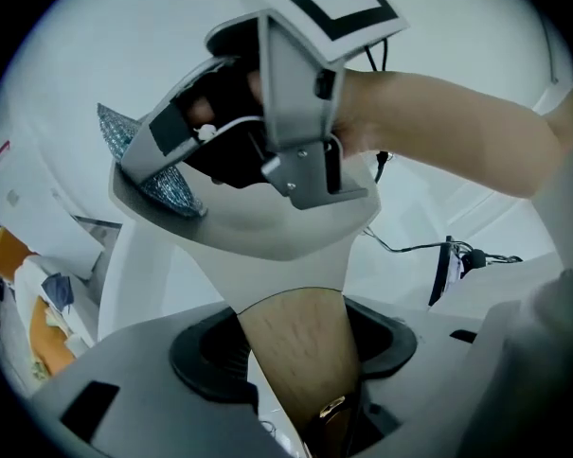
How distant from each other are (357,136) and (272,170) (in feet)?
0.247

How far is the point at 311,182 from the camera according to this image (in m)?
0.107

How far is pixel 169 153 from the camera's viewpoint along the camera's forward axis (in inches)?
2.90

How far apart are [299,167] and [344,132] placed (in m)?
0.048

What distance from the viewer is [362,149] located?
0.102m

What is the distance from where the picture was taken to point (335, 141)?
9.7 centimetres

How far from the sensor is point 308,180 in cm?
10.6

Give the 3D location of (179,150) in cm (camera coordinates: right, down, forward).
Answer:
(-7.0, -5.1, 7.5)

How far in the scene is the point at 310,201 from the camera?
0.116 metres

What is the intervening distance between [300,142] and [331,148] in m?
0.033

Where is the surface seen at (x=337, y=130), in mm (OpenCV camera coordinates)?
(40, -80, 97)

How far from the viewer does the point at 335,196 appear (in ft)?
0.377

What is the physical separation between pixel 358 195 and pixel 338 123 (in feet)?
0.204

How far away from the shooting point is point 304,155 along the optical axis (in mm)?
95

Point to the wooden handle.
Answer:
[304, 317]
